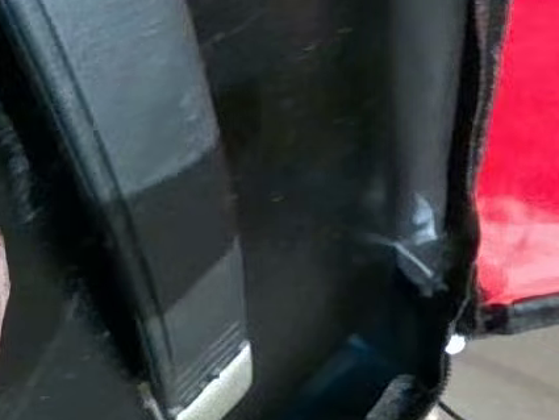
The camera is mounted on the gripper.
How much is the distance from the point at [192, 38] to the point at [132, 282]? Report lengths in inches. ~2.1 in
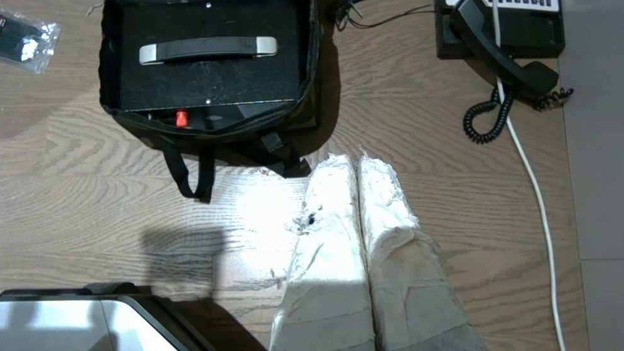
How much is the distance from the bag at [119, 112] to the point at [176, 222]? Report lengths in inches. ~8.5 in
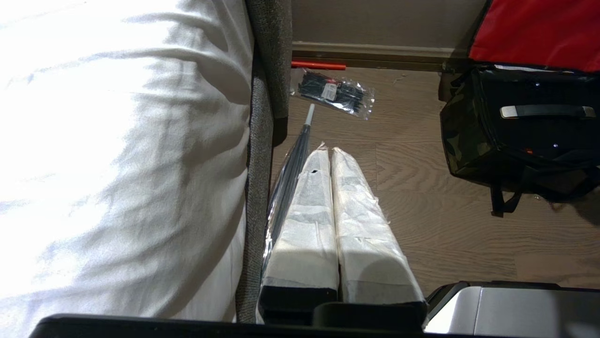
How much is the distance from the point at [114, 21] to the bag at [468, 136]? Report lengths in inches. ~27.8 in
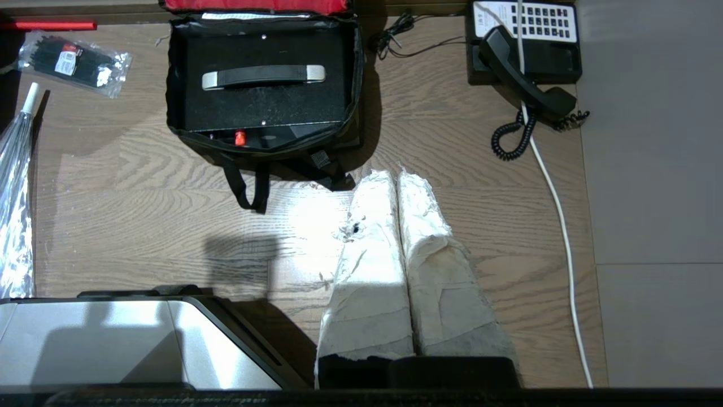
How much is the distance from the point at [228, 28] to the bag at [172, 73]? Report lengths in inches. ~4.6 in
